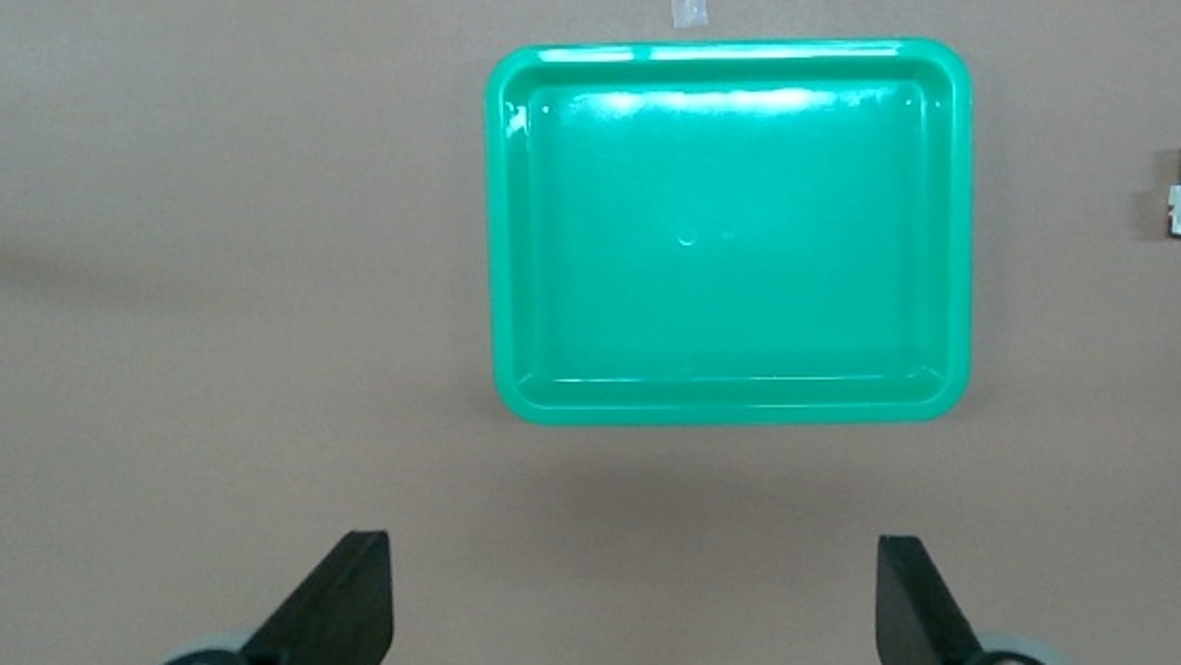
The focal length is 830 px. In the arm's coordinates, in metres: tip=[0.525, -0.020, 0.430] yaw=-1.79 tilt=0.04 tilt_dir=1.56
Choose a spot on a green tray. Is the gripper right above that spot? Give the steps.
Green tray: at (732, 222)
Where the gripper would land: (696, 269)
Offset right in the image ≈ 0.026 m
Offset up in the image ≈ 0.034 m
Image right, in the arm's axes = (cos(yaw), sin(yaw)) = (cos(-1.79), sin(-1.79)) = (-0.217, -0.976)
Image up, in the arm's axes = (-sin(yaw), cos(yaw)) = (0.976, -0.217)
Move = offset right × image right + offset up × image up = 0.026 × (-0.217, -0.976) + 0.034 × (0.976, -0.217) = (0.028, -0.033) m
New position = tip + move = (0.525, -0.020) + (0.028, -0.033) = (0.553, -0.053) m
Length of the move = √(0.028² + (-0.033)²) = 0.043 m
Lined up (within 0.02 m)? 0.043 ≥ 0.02, so no
